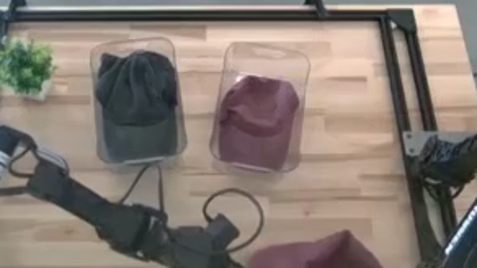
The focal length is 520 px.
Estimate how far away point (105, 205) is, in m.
0.778
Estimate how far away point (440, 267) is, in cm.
64.5
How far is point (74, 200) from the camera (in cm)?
73.7
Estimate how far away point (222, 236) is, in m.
0.843
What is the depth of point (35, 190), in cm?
69.5
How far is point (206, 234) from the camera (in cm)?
86.6
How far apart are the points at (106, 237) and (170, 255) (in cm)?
10.6
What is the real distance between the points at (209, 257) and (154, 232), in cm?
10.8
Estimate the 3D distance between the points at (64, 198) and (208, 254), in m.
0.264
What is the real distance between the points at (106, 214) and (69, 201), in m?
0.074
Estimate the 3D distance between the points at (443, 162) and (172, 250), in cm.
48.6
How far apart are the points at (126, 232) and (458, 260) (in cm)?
45.4
